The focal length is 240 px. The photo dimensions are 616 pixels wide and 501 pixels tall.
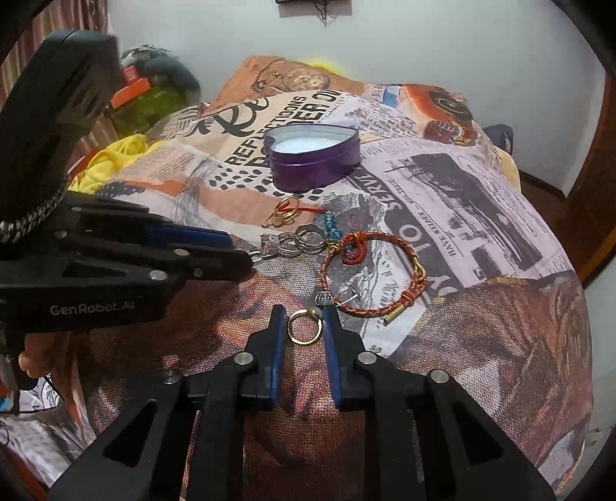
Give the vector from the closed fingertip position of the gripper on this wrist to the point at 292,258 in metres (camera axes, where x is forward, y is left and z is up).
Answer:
(0.024, 0.006, 0.034)

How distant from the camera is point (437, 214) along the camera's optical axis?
15.8cm

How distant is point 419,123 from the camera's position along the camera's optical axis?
1.037ft

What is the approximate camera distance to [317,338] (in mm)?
111

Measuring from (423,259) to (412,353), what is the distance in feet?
0.201

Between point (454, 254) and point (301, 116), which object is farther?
point (301, 116)

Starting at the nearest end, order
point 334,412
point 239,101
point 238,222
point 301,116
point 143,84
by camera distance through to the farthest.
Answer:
point 334,412 → point 238,222 → point 301,116 → point 239,101 → point 143,84

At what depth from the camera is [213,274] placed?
11.8cm

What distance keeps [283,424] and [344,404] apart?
35 millimetres

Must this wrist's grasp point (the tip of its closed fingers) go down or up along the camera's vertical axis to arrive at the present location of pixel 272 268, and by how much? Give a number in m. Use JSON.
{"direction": "up", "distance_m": 0.028}

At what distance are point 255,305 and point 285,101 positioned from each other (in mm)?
366

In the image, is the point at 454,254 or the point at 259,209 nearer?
the point at 454,254

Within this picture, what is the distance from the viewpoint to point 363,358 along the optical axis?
3.01 inches

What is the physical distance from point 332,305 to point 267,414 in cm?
6.1

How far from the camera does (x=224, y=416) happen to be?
5.1 centimetres

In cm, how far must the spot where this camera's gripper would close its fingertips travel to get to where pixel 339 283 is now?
3.1

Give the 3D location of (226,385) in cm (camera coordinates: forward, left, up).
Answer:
(6.2, 2.2, -4.0)

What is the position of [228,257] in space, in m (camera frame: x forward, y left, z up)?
(0.128, 0.040, -0.001)

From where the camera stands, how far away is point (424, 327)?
10.6 centimetres

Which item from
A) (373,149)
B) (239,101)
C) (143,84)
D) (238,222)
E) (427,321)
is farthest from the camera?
(143,84)

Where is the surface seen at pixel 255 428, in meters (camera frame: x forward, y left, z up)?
(0.080, 0.019, -0.074)

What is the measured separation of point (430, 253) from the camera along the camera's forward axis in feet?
0.443

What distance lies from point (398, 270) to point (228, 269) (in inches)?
3.89

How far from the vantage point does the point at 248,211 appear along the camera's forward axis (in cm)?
18.9

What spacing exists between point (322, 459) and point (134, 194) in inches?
9.45

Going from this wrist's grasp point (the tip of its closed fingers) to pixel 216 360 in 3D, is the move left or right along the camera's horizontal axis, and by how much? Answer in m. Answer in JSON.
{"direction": "left", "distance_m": 0.042}

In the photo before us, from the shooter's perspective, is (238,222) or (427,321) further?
(238,222)
